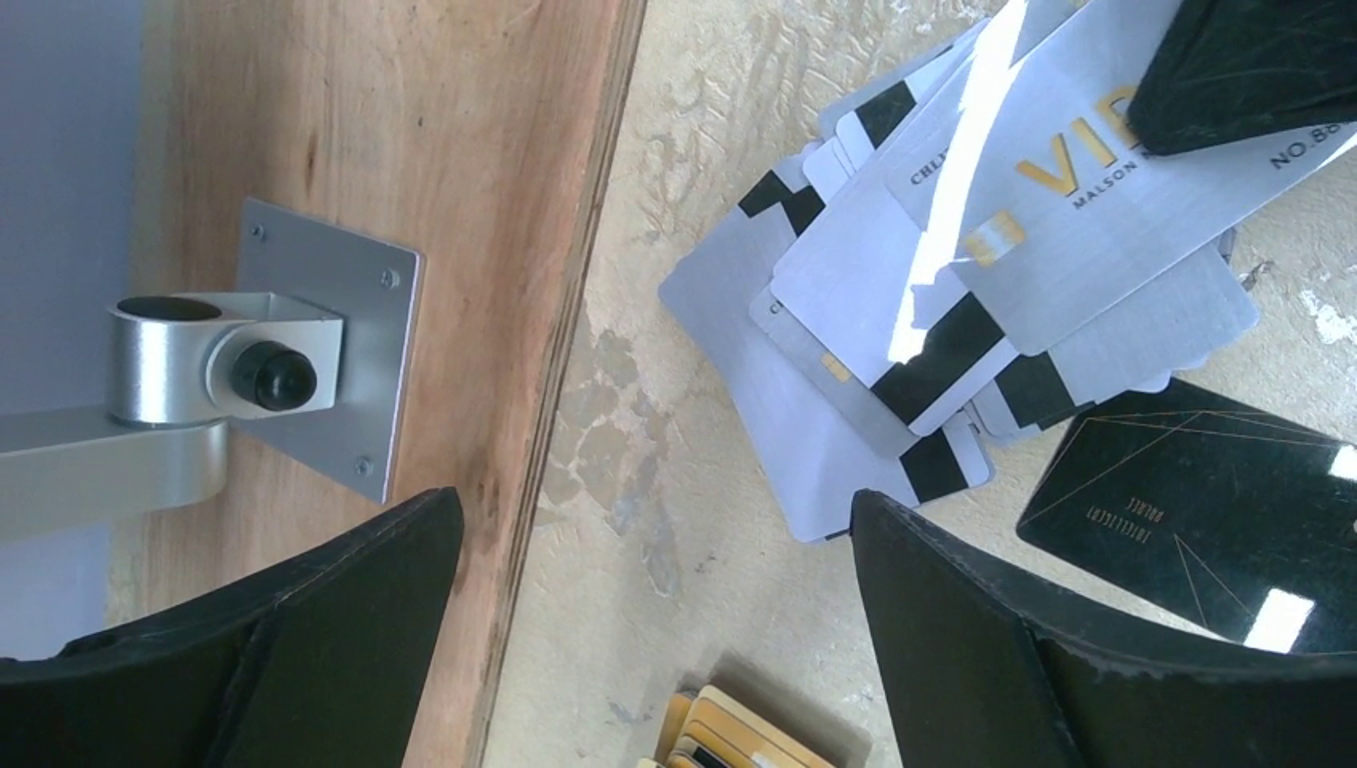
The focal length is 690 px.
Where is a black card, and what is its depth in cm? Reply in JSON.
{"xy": [1194, 500], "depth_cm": 16.6}
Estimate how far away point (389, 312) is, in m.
0.251
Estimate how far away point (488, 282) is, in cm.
23.5
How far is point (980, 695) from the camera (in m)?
0.084
